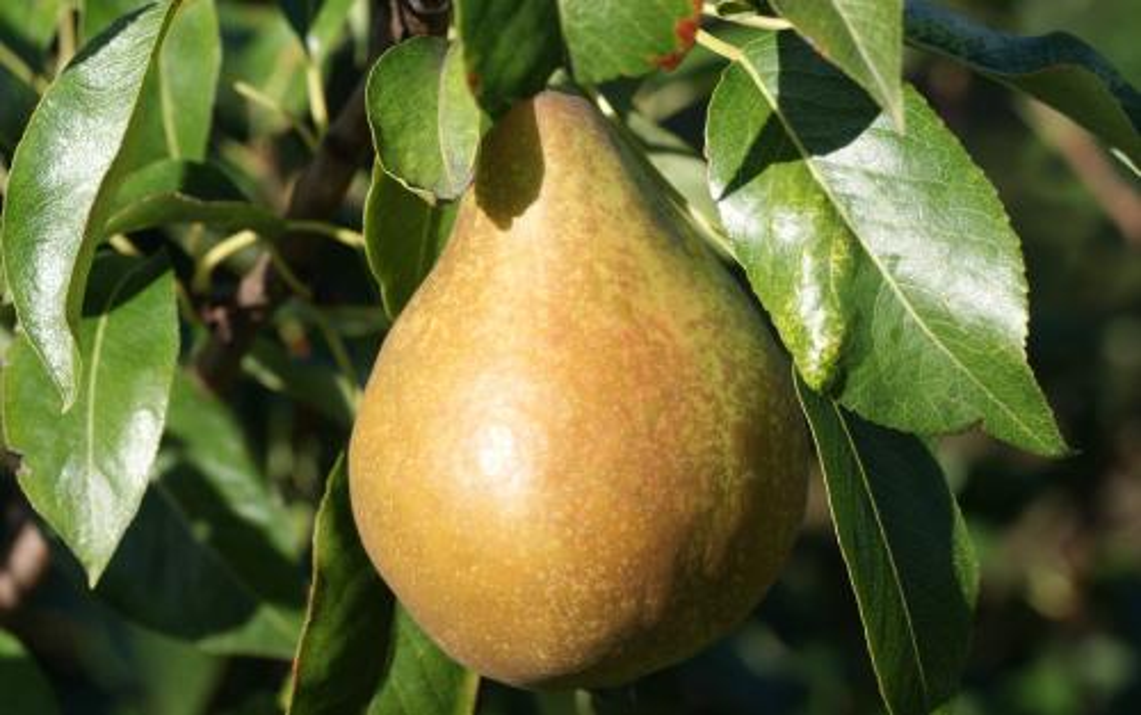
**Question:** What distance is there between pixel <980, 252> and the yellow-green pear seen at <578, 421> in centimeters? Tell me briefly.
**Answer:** About 7.7cm.

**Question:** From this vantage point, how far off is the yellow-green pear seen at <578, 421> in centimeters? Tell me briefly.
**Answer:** The camera is 46.8cm from the yellow-green pear seen at <578, 421>.

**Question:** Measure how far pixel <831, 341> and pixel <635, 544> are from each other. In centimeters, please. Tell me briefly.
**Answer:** Estimated: 5.0cm.

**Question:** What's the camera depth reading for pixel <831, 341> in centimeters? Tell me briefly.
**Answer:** It's 48.8cm away.

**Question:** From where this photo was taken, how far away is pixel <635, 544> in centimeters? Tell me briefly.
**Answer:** That's 47.1cm.

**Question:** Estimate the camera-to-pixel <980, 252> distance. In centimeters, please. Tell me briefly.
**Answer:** Maybe 48.9cm.

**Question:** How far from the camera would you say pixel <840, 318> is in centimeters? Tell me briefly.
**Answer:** 49.0cm.

